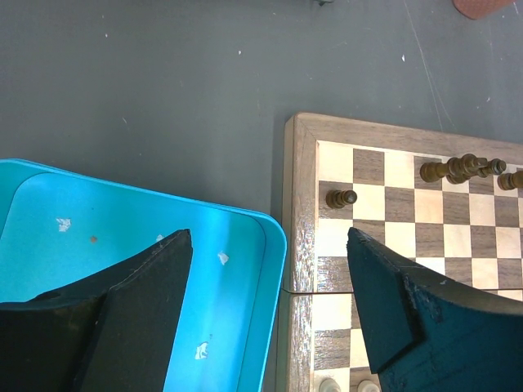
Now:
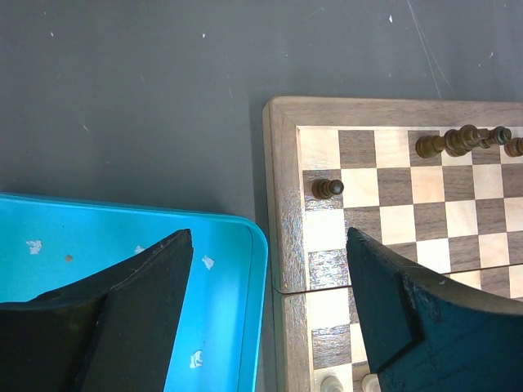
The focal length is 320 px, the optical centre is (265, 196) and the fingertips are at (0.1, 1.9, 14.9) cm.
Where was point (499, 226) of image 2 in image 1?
[490, 252]
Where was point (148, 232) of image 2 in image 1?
[172, 219]
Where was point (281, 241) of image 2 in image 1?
[294, 243]
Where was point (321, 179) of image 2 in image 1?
[335, 190]
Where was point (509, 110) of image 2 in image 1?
[502, 149]
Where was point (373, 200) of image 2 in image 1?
[379, 215]
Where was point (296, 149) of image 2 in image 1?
[314, 161]
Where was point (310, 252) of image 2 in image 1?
[320, 257]
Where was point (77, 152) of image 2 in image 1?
[114, 141]
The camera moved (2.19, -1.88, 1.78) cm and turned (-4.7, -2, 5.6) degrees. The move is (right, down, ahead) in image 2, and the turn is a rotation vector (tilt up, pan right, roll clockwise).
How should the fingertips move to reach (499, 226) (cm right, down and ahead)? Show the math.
Match in image 1: (490, 252)
Lens distortion: small
With the camera's turn undone = (490, 252) rotated by (4.7, 2, -5.6) degrees = (508, 203)
Parallax in y = 203 − 226 = -23 px
Pixels from centre = 203 − 196 = 7 px
Depth = (focal length × move down − pixels from centre × move ahead) ÷ parallax = (320 × (-1.88) − 7 × 1.78) ÷ (-23) = (-601.6 − 12.46) ÷ (-23) = -614.06 ÷ (-23) = 26.7 cm
Right of the camera ≈ 19.8 cm
Down from the camera ≈ 2.5 cm
From the fingertips = (right, down, depth) − fingertips = (19.8, 2.5, 26.7) − (0.1, 1.9, 14.9) = (19.7, 0.6, 11.8) cm
Between the fingers? no
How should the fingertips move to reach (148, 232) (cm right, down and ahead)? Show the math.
Match in image 1: (172, 219)
Lens distortion: small
With the camera's turn undone = (172, 219) rotated by (4.7, 2, -5.6) degrees = (186, 201)
Parallax in x = 186 − 148 = 38 px
Pixels from centre = 186 − 265 = -79 px
Depth = (focal length × move right − pixels from centre × move ahead) ÷ parallax = (320 × 2.19 − (-79) × 1.78) ÷ 38 = (700.8 − (-140.62)) ÷ 38 = 841.42 ÷ 38 = 22.1 cm
Right of the camera = (x − centre x) × depth ÷ focal length = (148 − 265) × 22.1 ÷ 320 = -8.1 cm
Down from the camera = (y − centre y) × depth ÷ focal length = (232 − 196) × 22.1 ÷ 320 = 2.5 cm
From the fingertips = (right, down, depth) − fingertips = (-8.1, 2.5, 22.1) − (0.1, 1.9, 14.9) = (-8.2, 0.6, 7.2) cm
Between the fingers? no
